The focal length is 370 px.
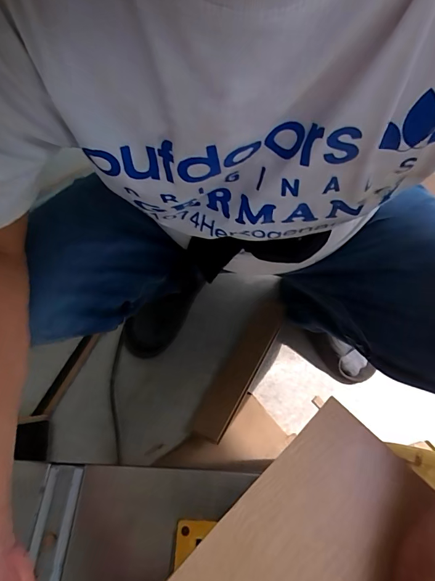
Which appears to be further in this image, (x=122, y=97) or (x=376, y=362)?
(x=376, y=362)

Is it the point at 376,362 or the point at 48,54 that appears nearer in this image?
the point at 48,54

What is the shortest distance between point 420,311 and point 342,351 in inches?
13.11

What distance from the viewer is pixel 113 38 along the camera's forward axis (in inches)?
7.98

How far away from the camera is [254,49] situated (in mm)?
188

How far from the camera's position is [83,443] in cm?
65.9

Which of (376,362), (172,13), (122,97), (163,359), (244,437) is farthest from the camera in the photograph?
(163,359)

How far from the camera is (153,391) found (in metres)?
0.707

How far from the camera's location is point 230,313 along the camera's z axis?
78.2 centimetres

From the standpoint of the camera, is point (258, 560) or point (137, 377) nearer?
point (258, 560)

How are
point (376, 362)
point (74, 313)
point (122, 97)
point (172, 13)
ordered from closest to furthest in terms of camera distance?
point (172, 13) → point (122, 97) → point (74, 313) → point (376, 362)

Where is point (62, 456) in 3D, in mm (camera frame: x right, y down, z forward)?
(-269, 287, 634)

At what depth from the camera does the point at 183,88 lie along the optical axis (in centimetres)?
20.8

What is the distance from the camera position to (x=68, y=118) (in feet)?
0.789

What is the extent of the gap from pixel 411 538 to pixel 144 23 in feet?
1.101

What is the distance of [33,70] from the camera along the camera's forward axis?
220 mm

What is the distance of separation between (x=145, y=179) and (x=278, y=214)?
116 mm

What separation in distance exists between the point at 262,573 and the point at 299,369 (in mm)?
524

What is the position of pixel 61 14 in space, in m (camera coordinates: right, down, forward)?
(-0.083, -0.147, 0.194)

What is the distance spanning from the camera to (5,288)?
0.297 m

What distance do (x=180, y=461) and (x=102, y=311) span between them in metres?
0.339

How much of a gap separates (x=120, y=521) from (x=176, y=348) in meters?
0.420

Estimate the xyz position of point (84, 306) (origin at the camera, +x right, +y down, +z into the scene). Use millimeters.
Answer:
(-150, 18, 412)
